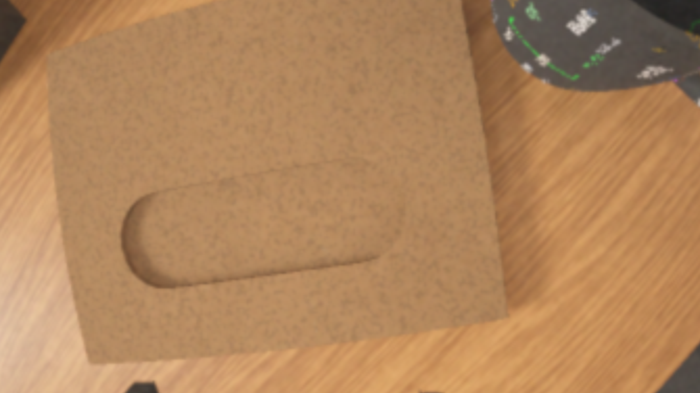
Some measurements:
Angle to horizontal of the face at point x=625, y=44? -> 89 degrees
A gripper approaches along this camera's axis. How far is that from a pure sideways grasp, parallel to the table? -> 84 degrees
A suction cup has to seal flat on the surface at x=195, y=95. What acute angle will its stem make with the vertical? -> 0 degrees
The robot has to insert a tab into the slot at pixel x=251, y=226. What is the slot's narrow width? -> 4 centimetres
